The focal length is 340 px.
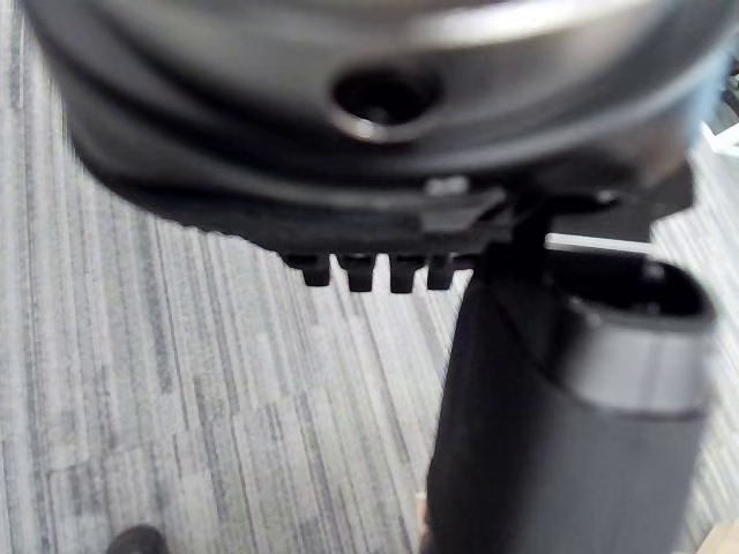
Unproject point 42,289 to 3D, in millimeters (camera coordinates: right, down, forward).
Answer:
(-411, -17, 406)

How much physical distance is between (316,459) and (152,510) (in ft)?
0.64

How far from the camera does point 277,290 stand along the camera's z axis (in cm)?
53.4

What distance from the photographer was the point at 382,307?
610mm

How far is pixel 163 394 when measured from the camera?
432 millimetres

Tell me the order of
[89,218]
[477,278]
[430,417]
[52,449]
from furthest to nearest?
[430,417]
[89,218]
[52,449]
[477,278]

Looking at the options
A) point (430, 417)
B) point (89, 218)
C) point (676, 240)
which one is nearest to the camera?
point (89, 218)

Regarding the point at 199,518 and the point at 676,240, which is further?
the point at 676,240

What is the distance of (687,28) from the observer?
35mm

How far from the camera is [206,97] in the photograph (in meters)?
0.04

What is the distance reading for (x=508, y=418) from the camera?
4.8cm

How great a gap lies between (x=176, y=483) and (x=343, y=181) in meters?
0.50

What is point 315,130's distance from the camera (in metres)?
0.04

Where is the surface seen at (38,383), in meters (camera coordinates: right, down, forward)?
(-0.391, 0.091, 0.383)

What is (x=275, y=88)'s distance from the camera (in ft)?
0.13

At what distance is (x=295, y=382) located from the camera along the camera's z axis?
507 millimetres

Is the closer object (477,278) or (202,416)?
(477,278)

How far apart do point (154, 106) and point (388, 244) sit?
0.04 metres

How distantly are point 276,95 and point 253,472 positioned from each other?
0.51 meters

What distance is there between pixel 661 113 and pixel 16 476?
56.6 cm

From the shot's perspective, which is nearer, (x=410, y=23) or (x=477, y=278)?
(x=410, y=23)

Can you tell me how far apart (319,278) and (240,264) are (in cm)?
44.9

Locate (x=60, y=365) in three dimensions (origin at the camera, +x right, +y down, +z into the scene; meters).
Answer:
(-0.377, 0.072, 0.396)
